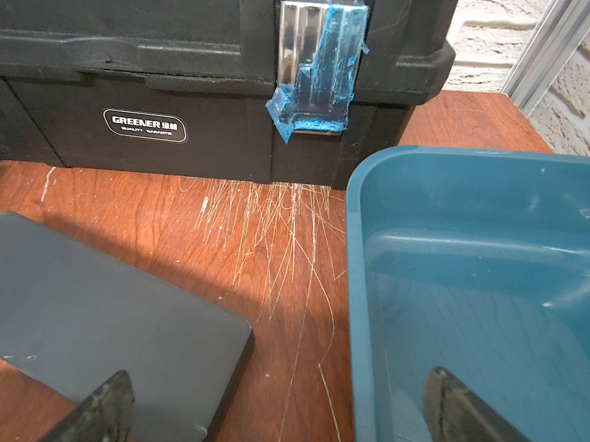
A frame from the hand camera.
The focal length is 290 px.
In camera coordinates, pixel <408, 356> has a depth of 17.4 cm.
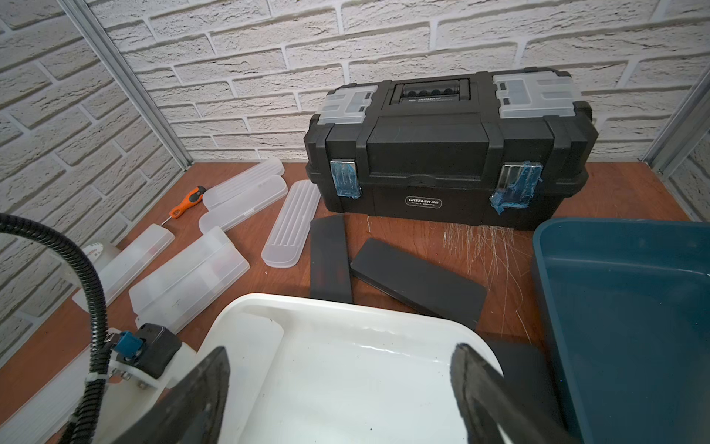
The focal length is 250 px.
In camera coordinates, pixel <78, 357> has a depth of 41.6 cm.
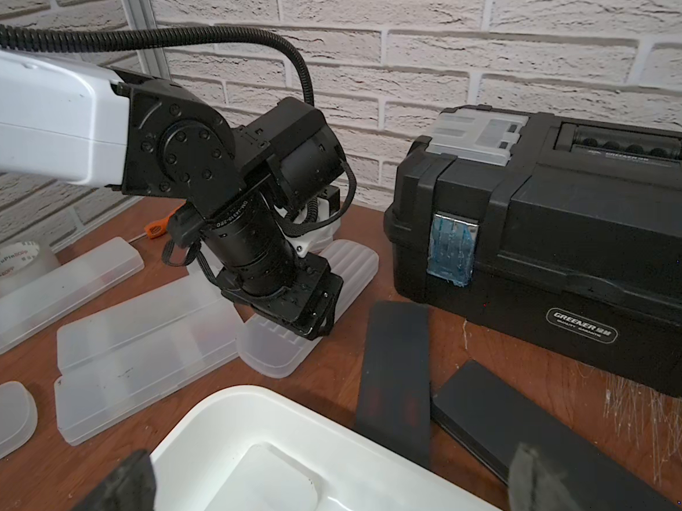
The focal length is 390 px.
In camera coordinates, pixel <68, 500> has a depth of 34.3 cm.
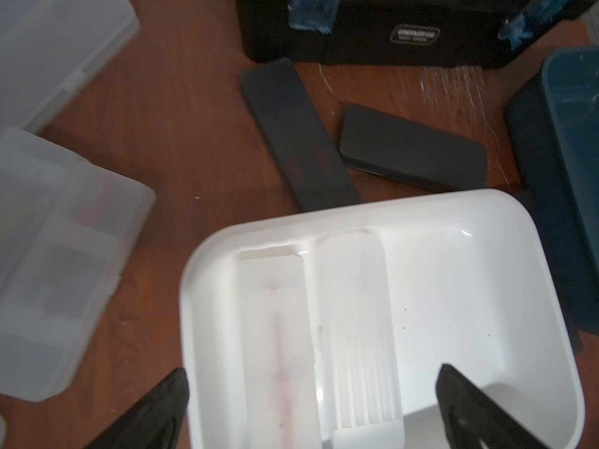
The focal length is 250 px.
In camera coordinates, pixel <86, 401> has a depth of 25.5 cm.
